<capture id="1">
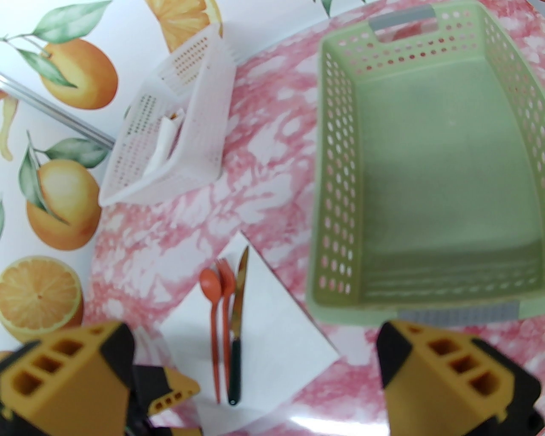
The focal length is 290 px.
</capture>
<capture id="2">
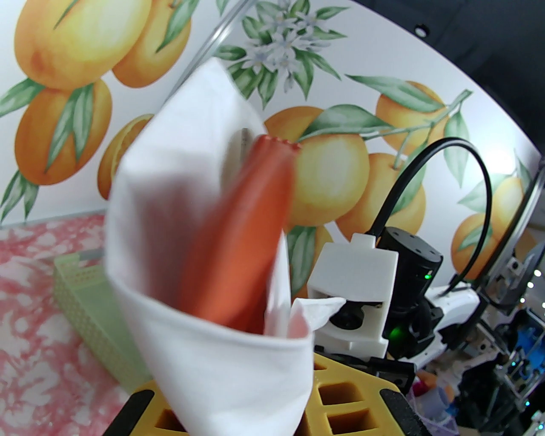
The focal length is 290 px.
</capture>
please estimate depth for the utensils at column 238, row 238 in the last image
It's about 6 cm away.

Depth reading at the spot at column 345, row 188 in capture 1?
It's roughly 24 cm from the lens.

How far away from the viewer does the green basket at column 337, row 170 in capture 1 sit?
Roughly 23 cm from the viewpoint.

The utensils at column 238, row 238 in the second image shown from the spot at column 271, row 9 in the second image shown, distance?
Somewhere around 86 cm.

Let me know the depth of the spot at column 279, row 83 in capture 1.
The spot at column 279, row 83 in capture 1 sits about 43 cm away.

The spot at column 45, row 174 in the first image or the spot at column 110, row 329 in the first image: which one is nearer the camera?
The spot at column 110, row 329 in the first image, I think.

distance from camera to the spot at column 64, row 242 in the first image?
68 cm.

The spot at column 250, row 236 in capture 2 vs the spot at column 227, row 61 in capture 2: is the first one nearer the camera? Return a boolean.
True

